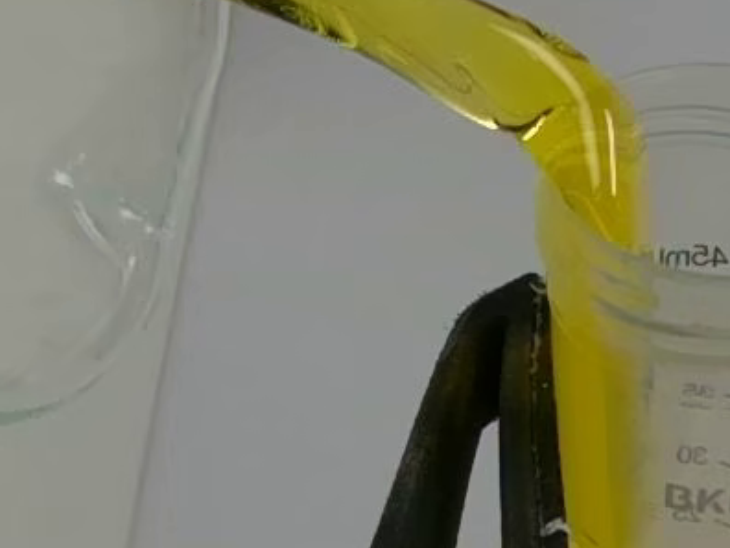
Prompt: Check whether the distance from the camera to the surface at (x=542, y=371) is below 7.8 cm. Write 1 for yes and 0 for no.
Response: 0

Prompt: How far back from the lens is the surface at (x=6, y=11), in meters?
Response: roughly 0.30 m

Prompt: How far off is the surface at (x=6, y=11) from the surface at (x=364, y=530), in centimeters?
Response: roughly 17 cm

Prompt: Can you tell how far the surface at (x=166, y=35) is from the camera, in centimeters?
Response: roughly 38 cm

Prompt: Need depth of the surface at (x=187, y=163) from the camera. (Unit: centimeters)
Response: roughly 40 cm

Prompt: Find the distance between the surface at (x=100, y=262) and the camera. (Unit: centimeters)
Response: roughly 35 cm

